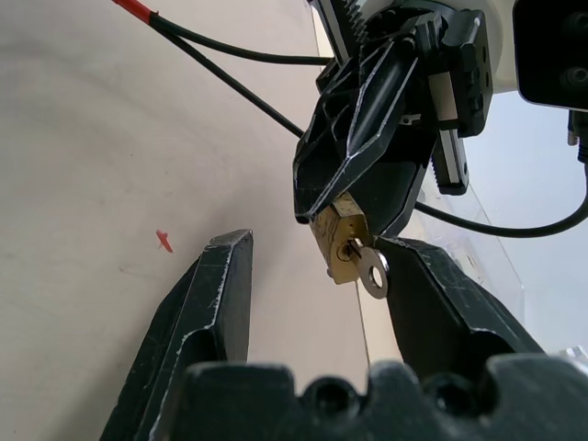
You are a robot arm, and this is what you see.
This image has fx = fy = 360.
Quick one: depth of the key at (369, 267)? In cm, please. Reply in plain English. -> From the lens, the key at (369, 267) is about 9.6 cm away.
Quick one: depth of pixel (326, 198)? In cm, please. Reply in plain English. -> From the lens, pixel (326, 198) is about 9.7 cm away.
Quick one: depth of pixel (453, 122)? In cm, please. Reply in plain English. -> From the lens, pixel (453, 122) is about 13.5 cm away.
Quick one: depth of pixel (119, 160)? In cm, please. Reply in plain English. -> From the lens, pixel (119, 160) is about 21.4 cm away.
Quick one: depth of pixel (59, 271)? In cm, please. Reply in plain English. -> From the lens, pixel (59, 271) is about 16.4 cm away.
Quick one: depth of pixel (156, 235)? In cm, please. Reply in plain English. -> From the lens, pixel (156, 235) is about 21.2 cm away.
